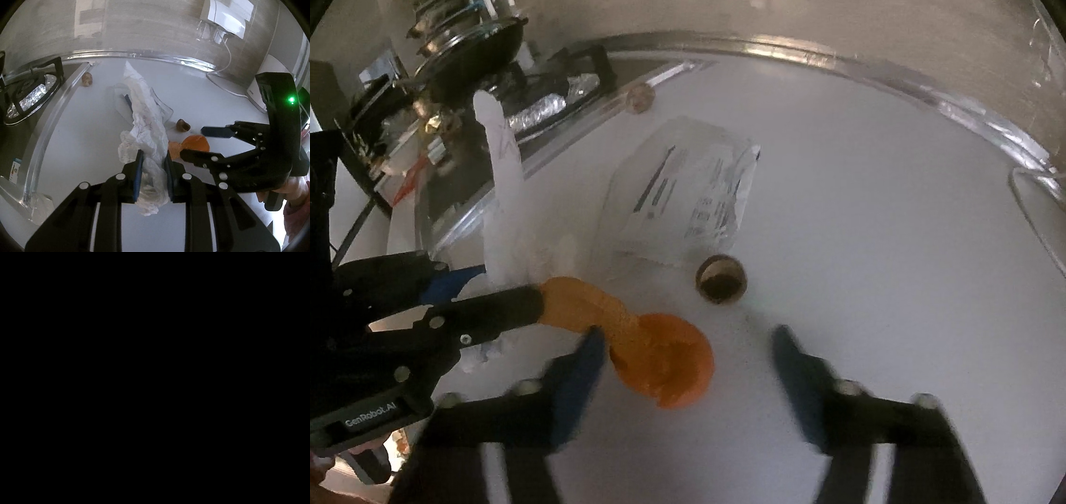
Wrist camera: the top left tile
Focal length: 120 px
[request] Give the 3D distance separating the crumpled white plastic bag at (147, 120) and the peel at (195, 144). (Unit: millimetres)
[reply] Roughly 74 mm.
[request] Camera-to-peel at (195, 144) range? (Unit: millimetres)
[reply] It's about 149 mm away.
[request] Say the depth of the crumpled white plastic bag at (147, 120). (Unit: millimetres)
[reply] It's about 122 mm away.
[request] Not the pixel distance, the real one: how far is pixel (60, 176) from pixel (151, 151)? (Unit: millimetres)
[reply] Around 126 mm, point to point.
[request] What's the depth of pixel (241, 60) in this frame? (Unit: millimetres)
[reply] Maybe 391 mm.
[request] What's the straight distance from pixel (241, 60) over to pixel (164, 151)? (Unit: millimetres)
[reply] Somewhere around 614 mm.
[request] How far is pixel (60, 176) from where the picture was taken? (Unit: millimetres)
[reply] Depth: 110 mm.
